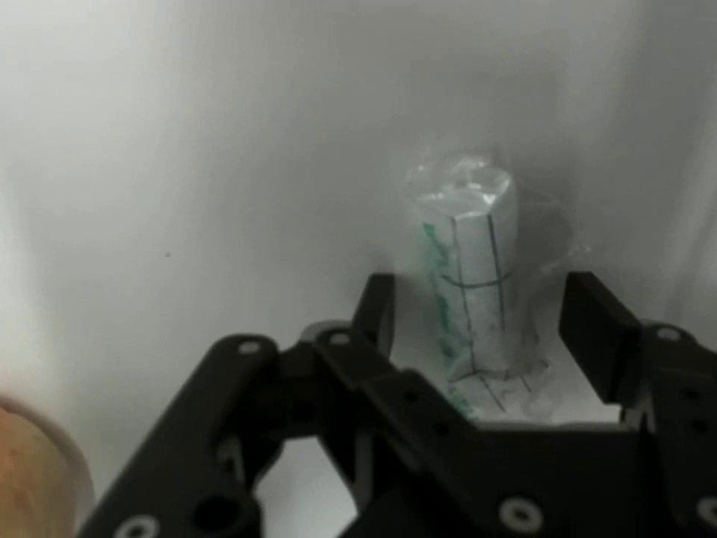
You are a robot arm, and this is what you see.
Estimate the real-world distance between the white table at (x=99, y=187) and the point at (x=256, y=134).
~4 cm

Estimate depth: the point at (x=256, y=134).
~14 cm

Of the point at (x=253, y=506) and the white table at (x=99, y=187), which one is farther from the camera?
The white table at (x=99, y=187)

Depth-wise, how much farther is the point at (x=56, y=323) than the point at (x=143, y=465)?
~7 cm

what is distance between the point at (x=509, y=428) and the point at (x=593, y=282)
~7 cm

I'd like the distance from the camera to the point at (x=662, y=445).
~8 cm

Tell me: the point at (x=593, y=282) or the point at (x=509, y=428), which is nearer the camera?
The point at (x=509, y=428)

